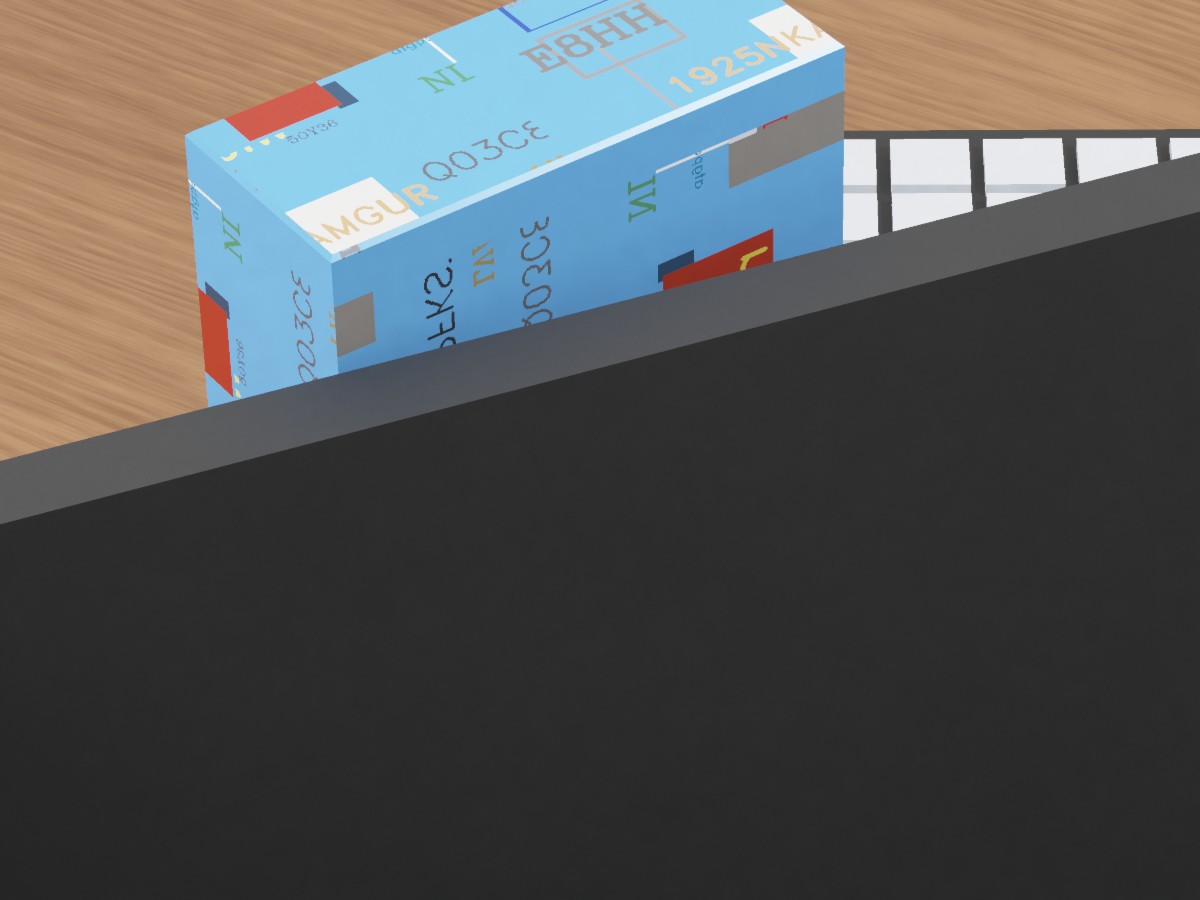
[request] Could you estimate how far pixel [155, 531] is from the camera?
[reply] about 0.726 meters
[request] From where this photo was taken, how far away is pixel [579, 870]?
[reply] about 0.798 meters
[request] what depth is pixel [173, 604] at
[reply] about 0.735 meters
[request] Estimate, in the real 3D scene, the distance from pixel [1073, 599] to pixel [579, 870].
[reply] about 0.088 meters
[request] How far is pixel [489, 392] from where the picture was taken?
[reply] about 0.736 meters
